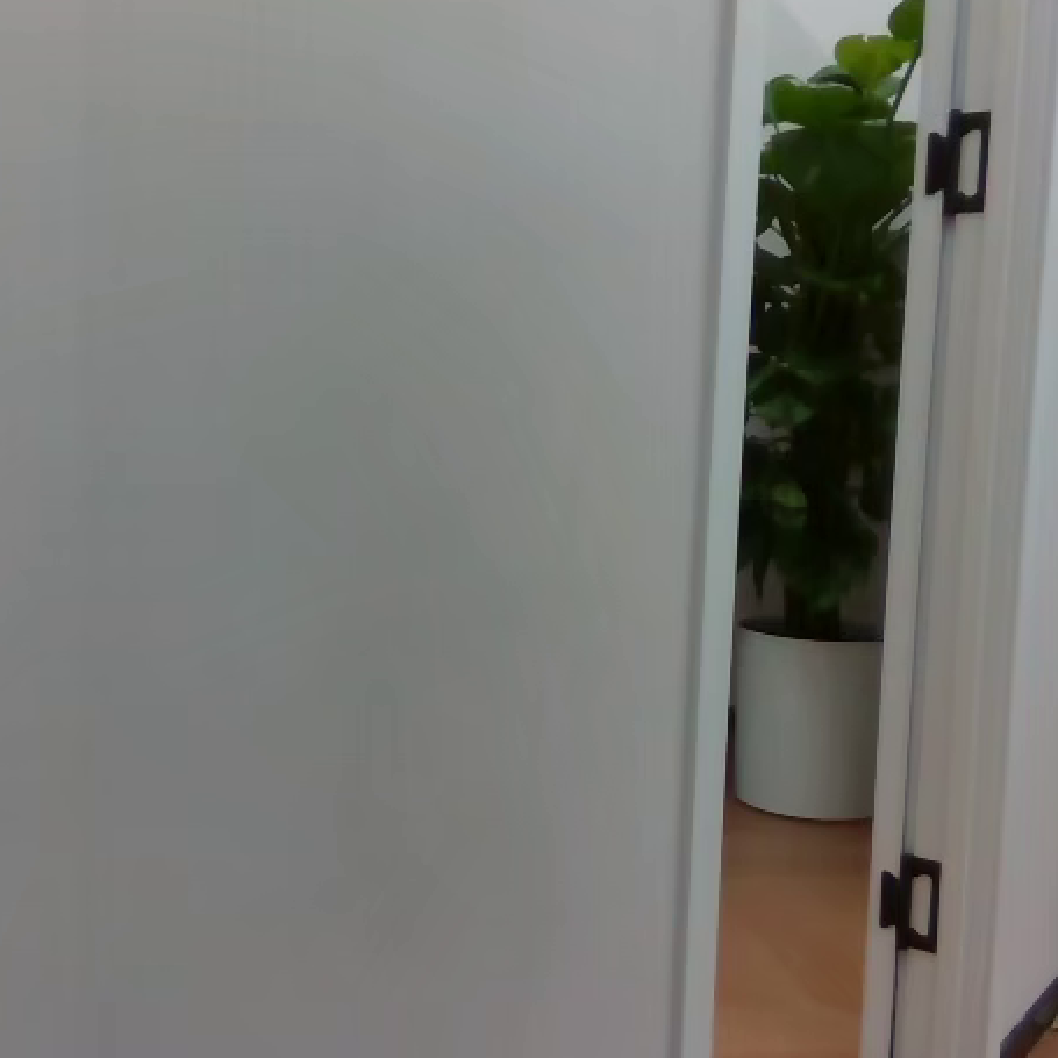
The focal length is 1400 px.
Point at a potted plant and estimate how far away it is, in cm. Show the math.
Pixel: (840, 145)
Endpoints: (795, 814), (845, 39)
Size in the image = sqrt((845 - 795)^2 + (814 - 39)^2) = 777 px
True size ≈ 142.6 cm
Distance from the camera = focal length * true size / size in the image = 1400 * 142.6 / 777 = 256.9 cm
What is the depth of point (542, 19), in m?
0.792
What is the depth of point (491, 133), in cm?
76.7
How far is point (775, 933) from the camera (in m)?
2.281
